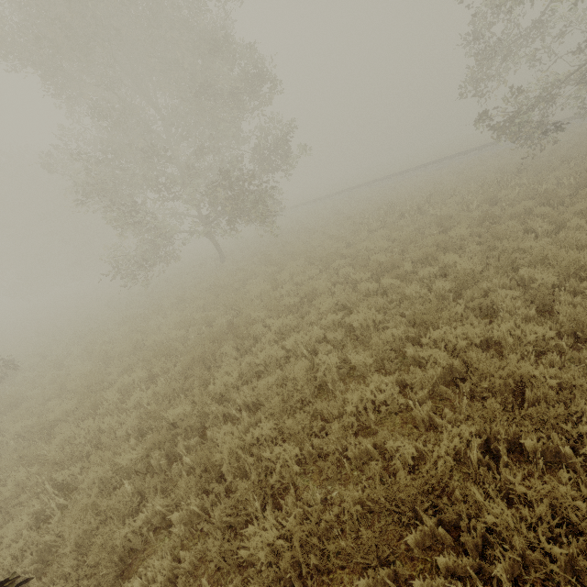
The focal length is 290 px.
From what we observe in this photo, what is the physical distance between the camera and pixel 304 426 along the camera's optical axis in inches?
184

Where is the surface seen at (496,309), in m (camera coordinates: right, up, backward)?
(4.03, -0.32, -5.83)

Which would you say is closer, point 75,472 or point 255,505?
point 255,505

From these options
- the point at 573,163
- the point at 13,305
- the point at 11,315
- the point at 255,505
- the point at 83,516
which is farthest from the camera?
the point at 13,305

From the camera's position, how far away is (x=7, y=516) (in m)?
5.23

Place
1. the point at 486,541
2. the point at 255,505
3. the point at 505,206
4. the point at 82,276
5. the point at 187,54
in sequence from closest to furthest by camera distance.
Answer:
the point at 486,541
the point at 255,505
the point at 505,206
the point at 187,54
the point at 82,276

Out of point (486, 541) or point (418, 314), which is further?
point (418, 314)

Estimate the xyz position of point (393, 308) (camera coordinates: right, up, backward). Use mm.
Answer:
(2522, -380, -7371)

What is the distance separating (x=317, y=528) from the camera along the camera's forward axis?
3320mm

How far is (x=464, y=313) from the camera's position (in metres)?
6.02

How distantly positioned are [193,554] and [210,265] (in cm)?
1828

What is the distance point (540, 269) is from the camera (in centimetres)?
642

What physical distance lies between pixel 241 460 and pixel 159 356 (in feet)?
18.2

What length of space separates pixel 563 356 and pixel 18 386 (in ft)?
50.9

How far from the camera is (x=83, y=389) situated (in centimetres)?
793

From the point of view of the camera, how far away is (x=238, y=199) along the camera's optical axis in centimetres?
1469

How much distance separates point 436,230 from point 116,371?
487 inches

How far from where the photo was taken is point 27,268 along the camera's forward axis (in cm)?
3412

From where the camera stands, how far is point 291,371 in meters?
6.07

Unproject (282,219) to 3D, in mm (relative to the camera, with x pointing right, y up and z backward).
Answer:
(-1293, 8325, -33094)

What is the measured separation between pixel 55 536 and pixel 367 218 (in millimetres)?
15564

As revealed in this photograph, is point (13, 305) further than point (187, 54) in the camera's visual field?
Yes
